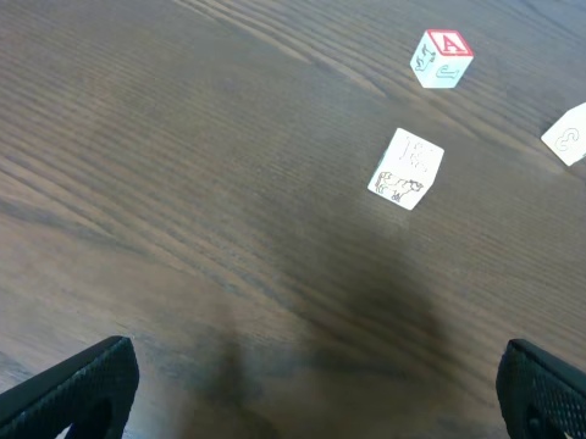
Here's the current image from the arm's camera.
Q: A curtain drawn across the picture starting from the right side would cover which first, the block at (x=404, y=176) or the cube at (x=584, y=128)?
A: the cube
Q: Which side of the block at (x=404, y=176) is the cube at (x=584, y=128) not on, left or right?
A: left
